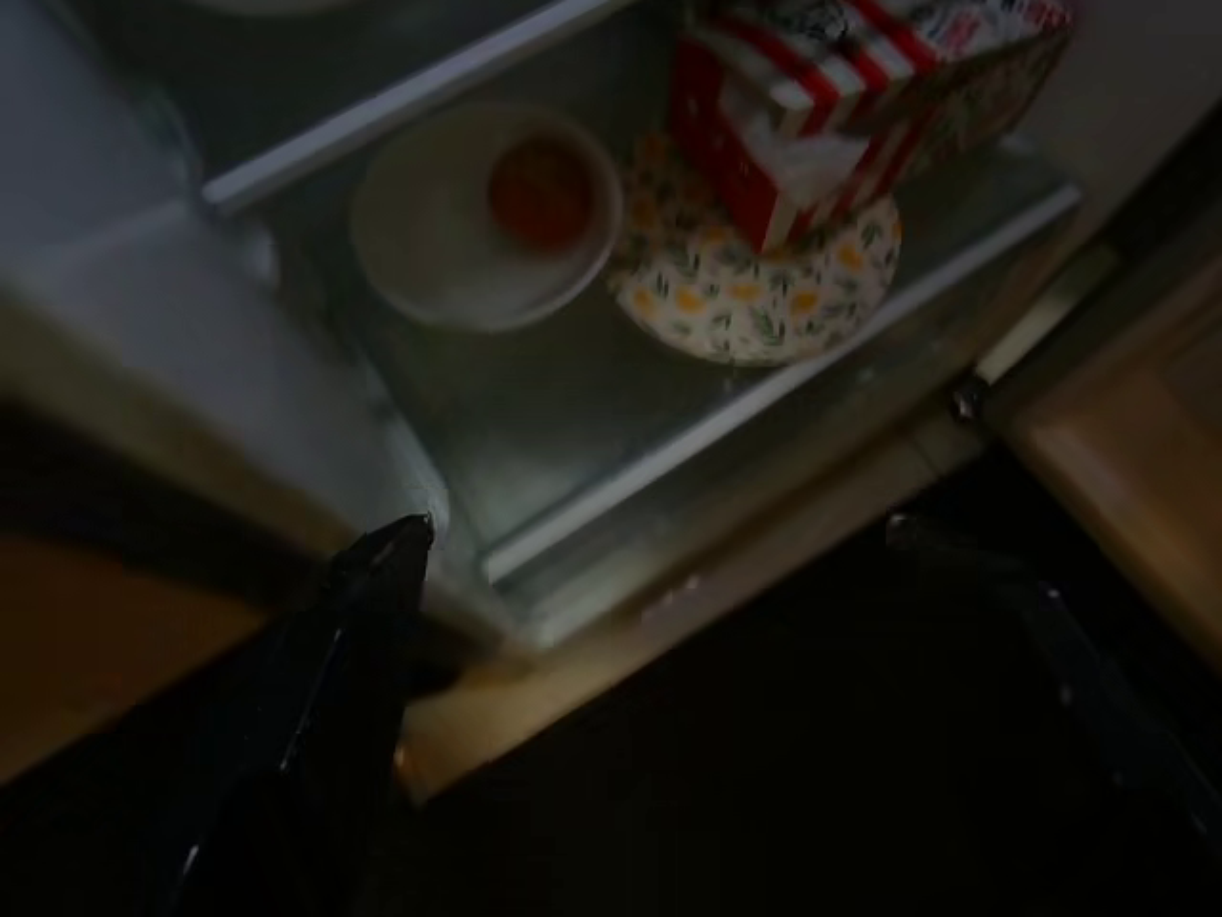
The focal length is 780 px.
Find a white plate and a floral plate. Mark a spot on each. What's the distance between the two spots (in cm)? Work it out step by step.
White plate: pixel (487, 220), depth ~ 45.7 cm
Floral plate: pixel (764, 287), depth ~ 46.6 cm
Difference in the image plane ~ 16.8 cm
Depth difference = 46.6 - 45.7 = 0.9 cm
Total distance = sqrt(difference in the image plane**2 + depth difference**2) = sqrt(16.8**2 + 0.9**2) = 16.8 cm
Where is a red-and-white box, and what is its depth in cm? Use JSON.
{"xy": [820, 96], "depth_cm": 37.5}
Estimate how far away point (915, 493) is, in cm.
71.8
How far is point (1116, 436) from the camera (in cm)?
59.9
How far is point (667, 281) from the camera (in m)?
0.469
